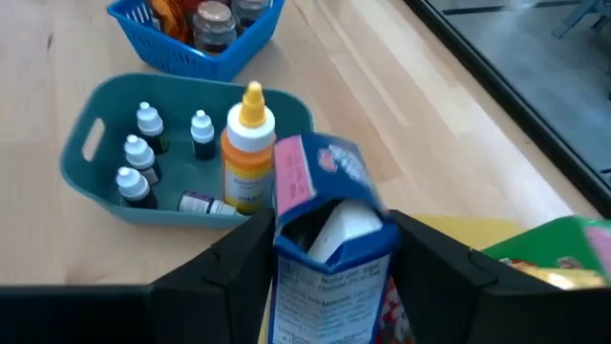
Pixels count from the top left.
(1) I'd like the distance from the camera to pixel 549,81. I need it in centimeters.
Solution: 210.1 centimeters
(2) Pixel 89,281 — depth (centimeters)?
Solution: 20.3 centimeters
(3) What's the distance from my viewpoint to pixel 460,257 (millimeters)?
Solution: 70 millimeters
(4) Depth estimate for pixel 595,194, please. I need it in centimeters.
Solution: 33.0 centimeters
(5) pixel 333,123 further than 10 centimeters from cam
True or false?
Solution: true
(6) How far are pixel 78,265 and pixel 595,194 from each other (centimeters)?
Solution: 48.2 centimeters
